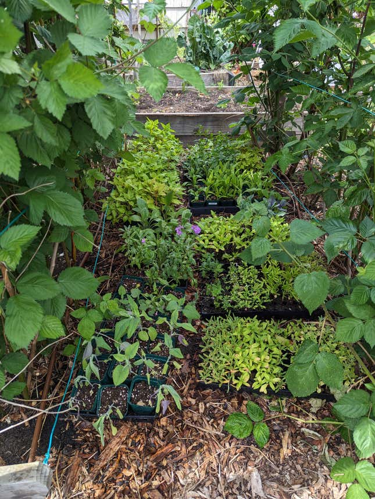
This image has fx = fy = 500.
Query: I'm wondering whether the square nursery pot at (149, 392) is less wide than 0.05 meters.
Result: no
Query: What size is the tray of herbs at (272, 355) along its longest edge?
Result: 0.54 meters
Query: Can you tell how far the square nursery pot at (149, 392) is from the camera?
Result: 1.63 meters
